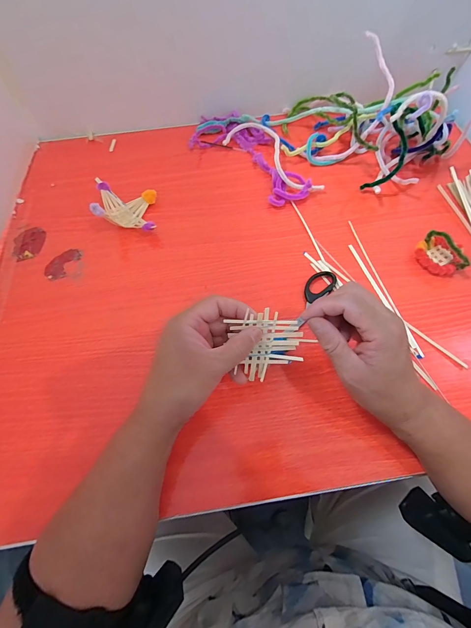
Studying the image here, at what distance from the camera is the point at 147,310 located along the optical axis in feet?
1.252

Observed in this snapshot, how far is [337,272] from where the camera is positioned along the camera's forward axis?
397 millimetres

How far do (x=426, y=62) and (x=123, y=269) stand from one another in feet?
2.046

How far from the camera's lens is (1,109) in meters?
0.457

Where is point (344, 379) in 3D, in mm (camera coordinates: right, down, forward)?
(93, 56, 257)

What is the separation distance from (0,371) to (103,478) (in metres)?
0.214

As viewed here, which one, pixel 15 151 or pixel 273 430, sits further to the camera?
pixel 15 151

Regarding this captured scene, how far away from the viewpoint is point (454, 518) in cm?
27.9

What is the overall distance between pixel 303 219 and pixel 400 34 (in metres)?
0.358

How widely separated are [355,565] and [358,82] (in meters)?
0.729

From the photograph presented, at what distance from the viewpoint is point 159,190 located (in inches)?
18.63

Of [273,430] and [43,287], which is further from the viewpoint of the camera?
[43,287]

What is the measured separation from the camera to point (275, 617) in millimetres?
281

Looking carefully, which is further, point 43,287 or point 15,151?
point 15,151

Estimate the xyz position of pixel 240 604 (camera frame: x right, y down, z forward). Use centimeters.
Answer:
(0.6, 34.4, 35.6)

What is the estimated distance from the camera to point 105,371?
349mm

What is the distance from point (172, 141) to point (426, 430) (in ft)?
1.817

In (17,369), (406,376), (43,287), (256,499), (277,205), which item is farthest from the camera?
(277,205)

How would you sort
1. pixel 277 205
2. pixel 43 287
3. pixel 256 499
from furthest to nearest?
pixel 277 205 → pixel 43 287 → pixel 256 499

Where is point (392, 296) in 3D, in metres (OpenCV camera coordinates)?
(0.198, -0.022, 0.379)

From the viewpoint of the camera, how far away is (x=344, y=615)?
0.238 meters

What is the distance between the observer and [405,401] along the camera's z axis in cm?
24.9

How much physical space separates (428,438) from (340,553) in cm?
25.5
